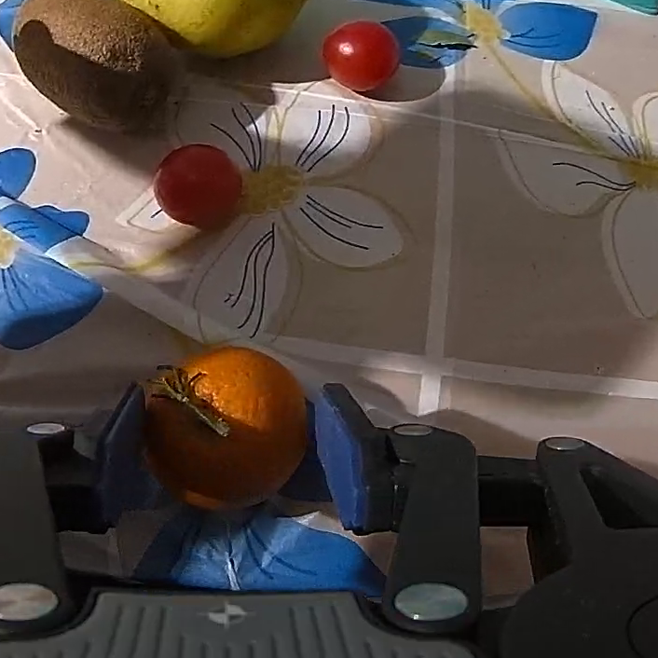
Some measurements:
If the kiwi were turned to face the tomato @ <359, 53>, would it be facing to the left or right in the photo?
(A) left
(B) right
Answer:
B
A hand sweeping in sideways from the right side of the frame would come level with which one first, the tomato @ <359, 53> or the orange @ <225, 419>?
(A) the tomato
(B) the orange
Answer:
A
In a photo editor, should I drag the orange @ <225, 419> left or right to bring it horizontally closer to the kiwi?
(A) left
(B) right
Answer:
A
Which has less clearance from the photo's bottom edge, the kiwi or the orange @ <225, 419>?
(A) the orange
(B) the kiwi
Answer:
A
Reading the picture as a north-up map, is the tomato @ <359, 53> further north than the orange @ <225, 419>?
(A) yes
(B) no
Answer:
A
